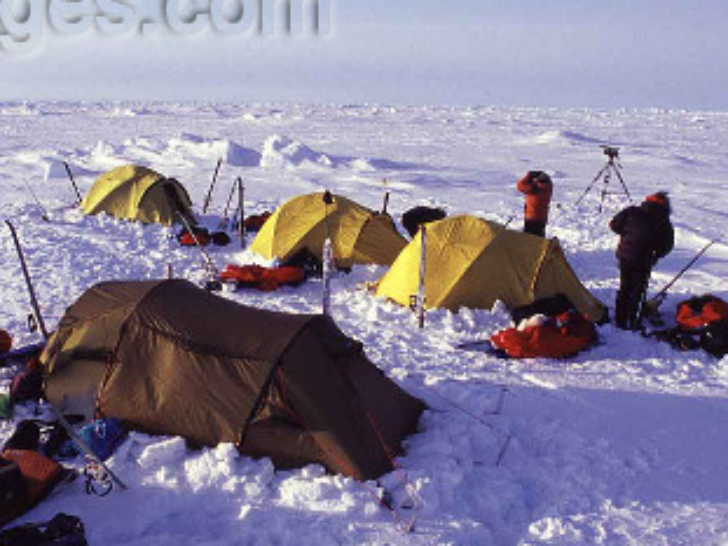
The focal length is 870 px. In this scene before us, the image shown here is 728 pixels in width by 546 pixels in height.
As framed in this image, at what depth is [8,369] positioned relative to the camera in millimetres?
7600

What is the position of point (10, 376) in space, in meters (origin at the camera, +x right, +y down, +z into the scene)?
(-3.16, 0.92, 7.45)

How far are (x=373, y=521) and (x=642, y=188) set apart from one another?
20.7 metres

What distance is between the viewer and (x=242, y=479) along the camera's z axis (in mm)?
5707

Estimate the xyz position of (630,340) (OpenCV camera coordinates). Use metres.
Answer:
(2.77, 0.73, 9.61)

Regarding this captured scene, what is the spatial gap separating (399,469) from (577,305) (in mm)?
4778

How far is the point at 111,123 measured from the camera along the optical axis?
5904cm

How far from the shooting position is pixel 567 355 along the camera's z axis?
887 centimetres

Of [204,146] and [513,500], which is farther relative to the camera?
[204,146]

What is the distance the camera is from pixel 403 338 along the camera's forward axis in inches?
361

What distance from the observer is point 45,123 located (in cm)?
5658

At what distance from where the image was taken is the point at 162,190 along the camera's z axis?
15747 millimetres

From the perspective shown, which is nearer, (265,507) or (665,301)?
(265,507)

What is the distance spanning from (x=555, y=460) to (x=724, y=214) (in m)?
13.9

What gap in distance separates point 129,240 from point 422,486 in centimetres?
966

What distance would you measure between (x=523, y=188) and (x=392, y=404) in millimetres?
6286

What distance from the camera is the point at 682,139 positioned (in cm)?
4966

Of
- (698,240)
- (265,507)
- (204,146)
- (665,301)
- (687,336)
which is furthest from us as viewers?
(204,146)

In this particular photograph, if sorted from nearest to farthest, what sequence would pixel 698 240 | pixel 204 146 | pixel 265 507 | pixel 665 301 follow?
1. pixel 265 507
2. pixel 665 301
3. pixel 698 240
4. pixel 204 146

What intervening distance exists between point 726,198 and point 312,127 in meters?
33.7

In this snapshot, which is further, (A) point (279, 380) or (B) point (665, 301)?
(B) point (665, 301)

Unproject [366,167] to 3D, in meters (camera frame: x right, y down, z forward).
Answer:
(0.00, -3.08, 26.01)

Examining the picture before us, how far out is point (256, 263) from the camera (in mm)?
12528
